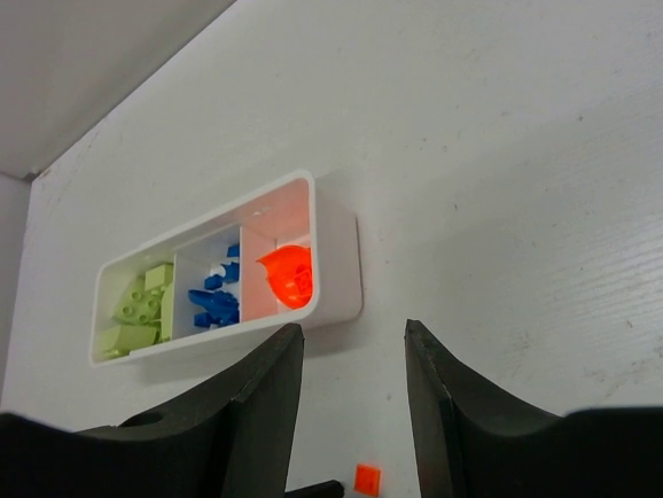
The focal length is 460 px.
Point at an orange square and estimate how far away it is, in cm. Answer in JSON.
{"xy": [368, 475], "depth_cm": 28.8}
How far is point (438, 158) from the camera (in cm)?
30.9
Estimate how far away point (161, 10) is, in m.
0.53
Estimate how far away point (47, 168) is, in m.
0.77
